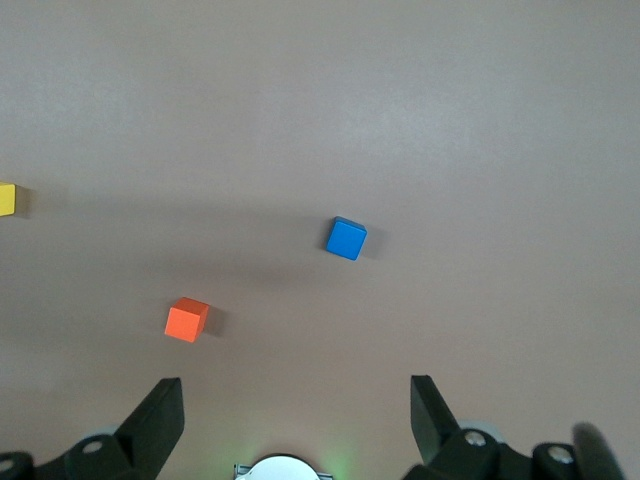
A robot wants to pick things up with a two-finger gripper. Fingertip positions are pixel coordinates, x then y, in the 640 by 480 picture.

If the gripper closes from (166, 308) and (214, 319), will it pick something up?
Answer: Yes

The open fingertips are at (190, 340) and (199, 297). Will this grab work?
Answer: Yes

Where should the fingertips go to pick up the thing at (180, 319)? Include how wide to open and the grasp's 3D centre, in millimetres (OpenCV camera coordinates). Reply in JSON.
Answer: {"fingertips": [[165, 317], [213, 316]], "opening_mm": 81, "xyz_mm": [-224, 127, 649]}

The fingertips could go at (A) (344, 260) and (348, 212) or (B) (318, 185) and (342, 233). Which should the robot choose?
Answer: A

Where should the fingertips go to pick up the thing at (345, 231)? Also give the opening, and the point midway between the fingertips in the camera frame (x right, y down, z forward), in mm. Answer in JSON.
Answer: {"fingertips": [[324, 229], [366, 244]], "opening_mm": 71, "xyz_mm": [36, -7, 611]}

